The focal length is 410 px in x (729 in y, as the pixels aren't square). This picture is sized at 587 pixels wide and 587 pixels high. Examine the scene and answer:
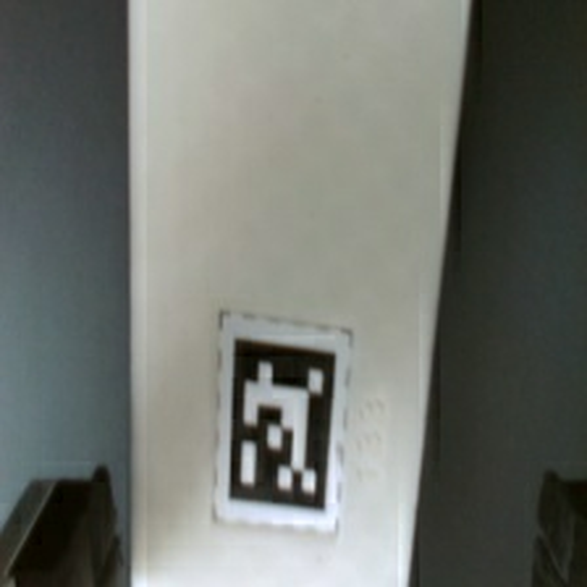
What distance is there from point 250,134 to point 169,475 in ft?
0.136

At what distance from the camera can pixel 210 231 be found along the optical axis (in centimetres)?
7.7

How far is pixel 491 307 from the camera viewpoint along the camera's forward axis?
0.372ft

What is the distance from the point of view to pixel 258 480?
8.4 cm

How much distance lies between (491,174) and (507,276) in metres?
0.017

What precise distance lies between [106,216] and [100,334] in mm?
18

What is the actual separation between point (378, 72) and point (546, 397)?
8.2 cm

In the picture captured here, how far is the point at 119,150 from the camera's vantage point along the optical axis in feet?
0.337

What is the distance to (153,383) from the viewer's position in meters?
0.080

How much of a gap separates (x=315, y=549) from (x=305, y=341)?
0.026 metres

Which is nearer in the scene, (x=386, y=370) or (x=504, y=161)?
(x=386, y=370)

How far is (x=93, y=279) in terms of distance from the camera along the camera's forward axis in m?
0.107

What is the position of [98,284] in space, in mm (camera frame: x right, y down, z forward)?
(-52, -1, 108)

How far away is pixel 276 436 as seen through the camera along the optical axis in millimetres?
83

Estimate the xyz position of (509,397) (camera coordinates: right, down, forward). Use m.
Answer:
(0.060, 0.017, 0.118)

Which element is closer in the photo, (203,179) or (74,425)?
(203,179)

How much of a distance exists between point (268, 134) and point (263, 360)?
0.080ft

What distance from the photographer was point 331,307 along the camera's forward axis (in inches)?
3.14

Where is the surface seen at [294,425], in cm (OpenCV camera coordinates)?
(-0.1, 1.6, 8.3)

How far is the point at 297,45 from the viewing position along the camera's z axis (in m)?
0.072

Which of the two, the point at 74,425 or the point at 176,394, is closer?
the point at 176,394
